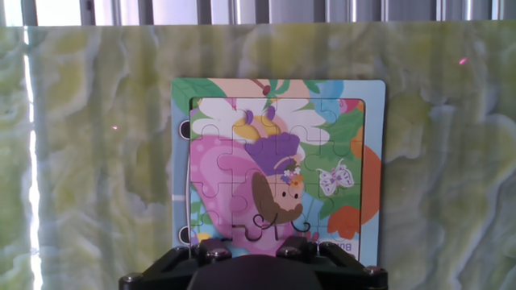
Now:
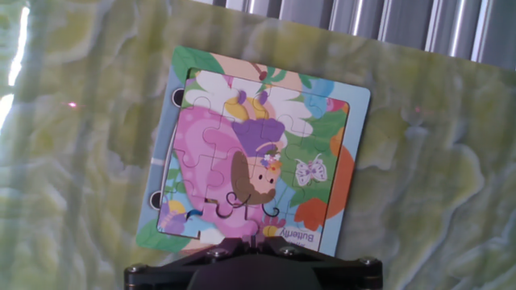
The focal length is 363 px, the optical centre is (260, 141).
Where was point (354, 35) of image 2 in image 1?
[353, 21]
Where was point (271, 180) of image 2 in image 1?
[295, 196]
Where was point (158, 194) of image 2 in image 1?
[185, 229]
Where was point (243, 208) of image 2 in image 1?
[272, 228]
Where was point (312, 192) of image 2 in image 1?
[341, 200]
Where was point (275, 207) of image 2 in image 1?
[305, 222]
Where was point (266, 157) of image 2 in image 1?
[286, 173]
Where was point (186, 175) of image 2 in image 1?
[209, 205]
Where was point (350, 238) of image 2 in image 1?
[389, 236]
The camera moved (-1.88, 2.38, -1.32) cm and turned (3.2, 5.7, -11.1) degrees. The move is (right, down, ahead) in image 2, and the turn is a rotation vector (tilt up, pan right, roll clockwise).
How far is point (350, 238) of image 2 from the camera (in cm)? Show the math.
In image 1: (389, 236)
Lens distortion: small
Corrected for the turn = (389, 236) rotated by (-3.2, -5.7, 11.1) degrees = (330, 275)
Shift in y = 275 − 238 = 37 px
Pixels from centre = 275 − 141 = 134 px
Depth = (focal length × move down − pixels from centre × move ahead) ÷ shift = (363 × 2.38 − 134 × (-1.32)) ÷ 37 = (863.94 − (-176.88)) ÷ 37 = 1040.82 ÷ 37 = 28.1 cm
